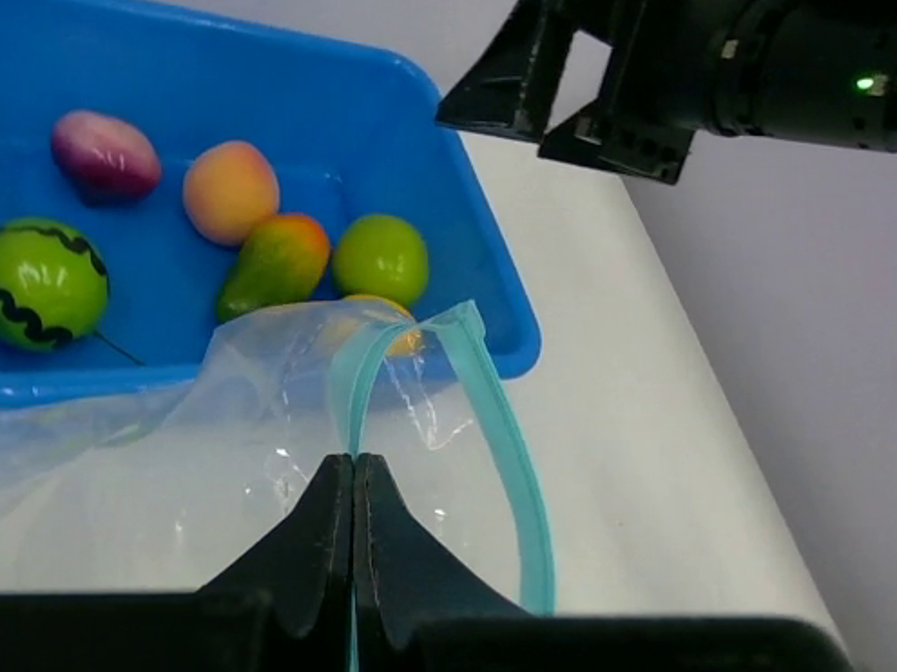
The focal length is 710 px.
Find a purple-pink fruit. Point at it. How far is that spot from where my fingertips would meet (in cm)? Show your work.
Where the fingertips would meet: at (354, 474), depth ≈ 14.9 cm
Purple-pink fruit: at (106, 154), depth ≈ 49.7 cm
Forward = object depth - fingertip depth = 49.7 - 14.9 = 34.8 cm
Right of the fingertips ≈ -17.3 cm
Down from the fingertips ≈ -18.0 cm
Total distance = sqrt(forward^2 + right^2 + down^2) = sqrt(34.8^2 + (-17.3)^2 + (-18.0)^2) = 42.8 cm
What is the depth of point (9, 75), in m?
0.493
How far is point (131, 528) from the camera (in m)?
0.445
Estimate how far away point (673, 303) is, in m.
0.835
